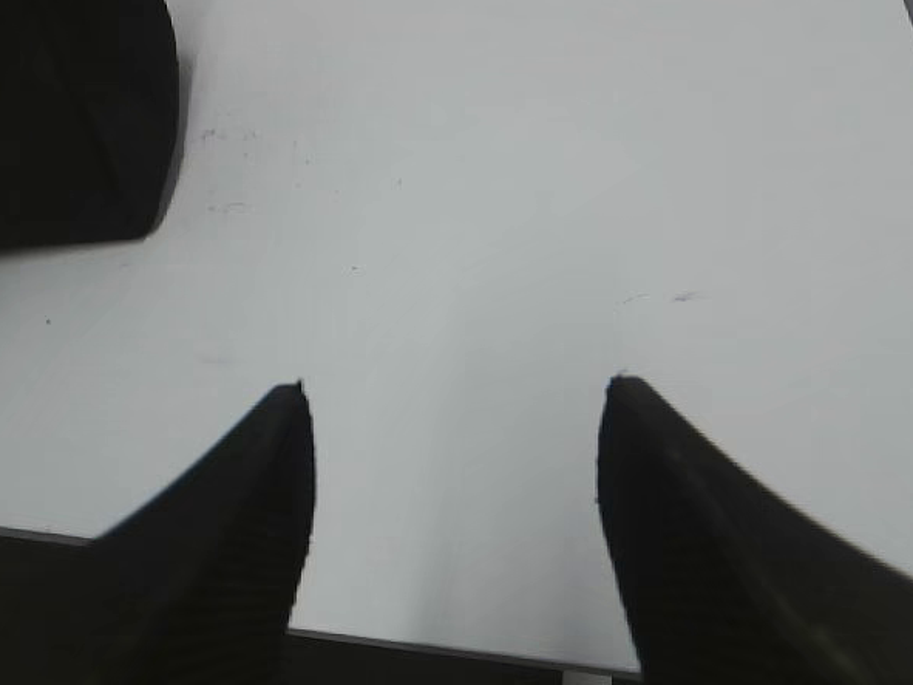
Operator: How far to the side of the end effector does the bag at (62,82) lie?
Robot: Should be 174 mm to the left.
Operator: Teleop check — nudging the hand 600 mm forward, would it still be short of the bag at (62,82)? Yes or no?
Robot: No
